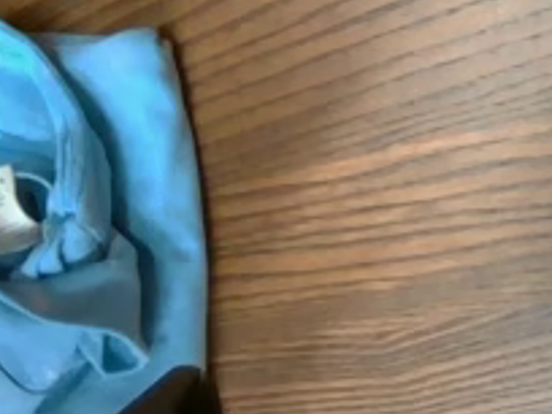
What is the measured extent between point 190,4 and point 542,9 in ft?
0.456

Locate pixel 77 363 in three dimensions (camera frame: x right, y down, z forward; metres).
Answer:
(-0.077, 0.061, 0.375)

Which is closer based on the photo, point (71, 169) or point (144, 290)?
point (71, 169)

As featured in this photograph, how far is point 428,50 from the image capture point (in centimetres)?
31.9

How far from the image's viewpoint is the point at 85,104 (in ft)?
1.167

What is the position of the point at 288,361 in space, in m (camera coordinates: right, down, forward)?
(0.007, 0.064, 0.382)

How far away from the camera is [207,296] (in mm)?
377

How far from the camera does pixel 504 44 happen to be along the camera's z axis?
308 millimetres

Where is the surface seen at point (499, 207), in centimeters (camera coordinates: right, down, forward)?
(8.5, 0.0, 32.7)

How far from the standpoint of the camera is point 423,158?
1.091 ft

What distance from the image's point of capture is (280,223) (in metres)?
0.365

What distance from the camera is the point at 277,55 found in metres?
0.343

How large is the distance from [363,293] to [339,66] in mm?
92

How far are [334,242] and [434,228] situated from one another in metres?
0.042

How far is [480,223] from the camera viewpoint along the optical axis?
0.331m

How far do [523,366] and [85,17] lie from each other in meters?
0.227

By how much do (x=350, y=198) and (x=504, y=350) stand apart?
84mm

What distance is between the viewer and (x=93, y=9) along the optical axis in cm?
36.9

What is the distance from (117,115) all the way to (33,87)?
0.036 m
